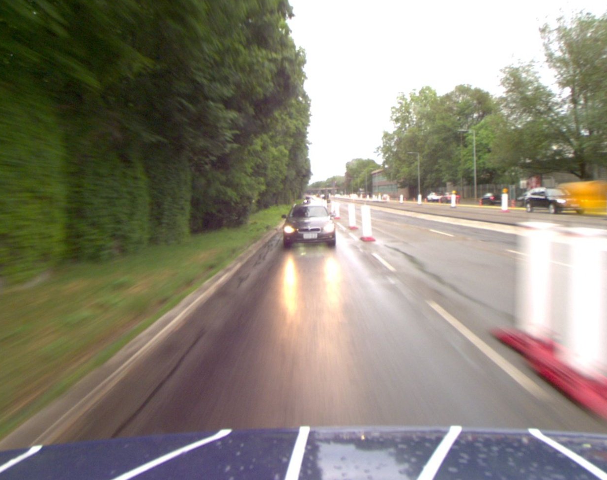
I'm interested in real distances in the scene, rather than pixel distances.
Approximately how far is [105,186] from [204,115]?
132 inches

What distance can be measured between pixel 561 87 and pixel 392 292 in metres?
39.7

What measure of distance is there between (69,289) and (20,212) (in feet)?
5.29

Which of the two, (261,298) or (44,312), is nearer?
(44,312)

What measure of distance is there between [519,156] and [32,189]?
50.4 metres

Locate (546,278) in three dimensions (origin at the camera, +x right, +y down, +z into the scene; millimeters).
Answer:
(2324, 355, 4297)

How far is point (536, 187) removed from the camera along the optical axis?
52289mm

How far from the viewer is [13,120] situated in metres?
7.70

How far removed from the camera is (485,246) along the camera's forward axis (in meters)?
15.2

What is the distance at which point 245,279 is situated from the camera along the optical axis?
978 centimetres

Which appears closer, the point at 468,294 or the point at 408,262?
the point at 468,294

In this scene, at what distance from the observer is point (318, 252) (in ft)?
46.1

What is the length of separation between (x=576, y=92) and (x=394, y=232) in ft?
103

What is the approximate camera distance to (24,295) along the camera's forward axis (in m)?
8.20

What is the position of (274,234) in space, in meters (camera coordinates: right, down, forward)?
(-1.34, -0.32, 20.88)

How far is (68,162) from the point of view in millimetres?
11096

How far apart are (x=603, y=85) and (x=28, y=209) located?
42.7 metres

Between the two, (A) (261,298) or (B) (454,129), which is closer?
(A) (261,298)

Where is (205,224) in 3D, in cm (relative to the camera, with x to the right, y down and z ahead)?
(-547, -94, 2521)

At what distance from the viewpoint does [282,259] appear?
13.0 m

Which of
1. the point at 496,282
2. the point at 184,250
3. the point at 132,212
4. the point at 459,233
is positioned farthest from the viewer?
the point at 459,233

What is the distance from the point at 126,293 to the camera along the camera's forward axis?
24.5 feet

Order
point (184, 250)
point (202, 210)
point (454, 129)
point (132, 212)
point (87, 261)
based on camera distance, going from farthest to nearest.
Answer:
point (454, 129) > point (202, 210) > point (184, 250) > point (132, 212) > point (87, 261)
